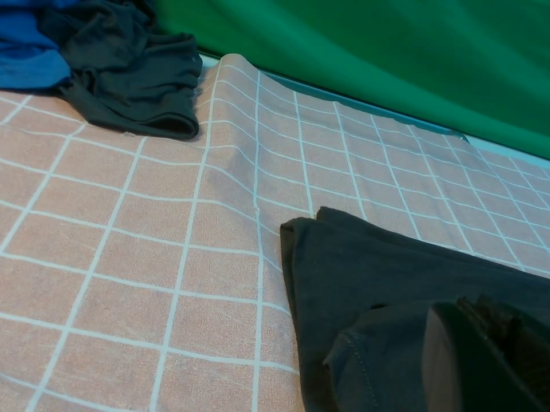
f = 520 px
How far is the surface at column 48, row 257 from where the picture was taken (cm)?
I'd say 28.6 cm.

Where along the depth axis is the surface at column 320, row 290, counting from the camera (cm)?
Looks like 32.9 cm.

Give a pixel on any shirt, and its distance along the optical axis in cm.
column 391, row 269, 37.4 cm

